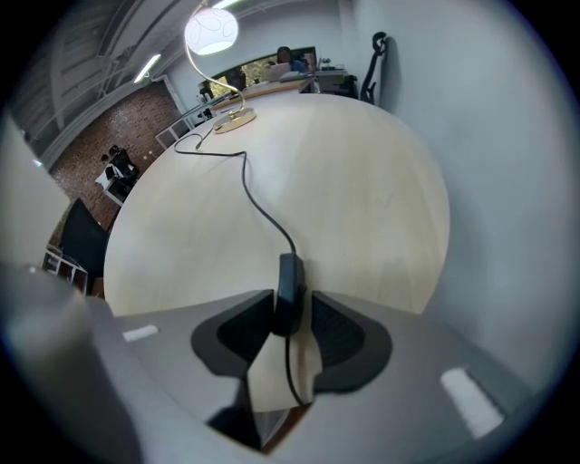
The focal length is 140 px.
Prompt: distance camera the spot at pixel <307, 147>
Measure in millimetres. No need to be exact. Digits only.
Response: 220

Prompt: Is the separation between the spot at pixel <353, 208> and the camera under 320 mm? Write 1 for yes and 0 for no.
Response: 1

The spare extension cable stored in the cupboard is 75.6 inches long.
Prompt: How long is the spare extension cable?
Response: 75.6 inches

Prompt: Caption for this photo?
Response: Gripper at a cord switch

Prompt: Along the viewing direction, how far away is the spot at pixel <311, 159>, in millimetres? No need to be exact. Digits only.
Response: 198

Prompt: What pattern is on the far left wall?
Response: Brickwork

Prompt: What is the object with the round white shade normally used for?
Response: Giving light

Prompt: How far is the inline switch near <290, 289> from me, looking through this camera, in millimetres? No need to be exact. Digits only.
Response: 100

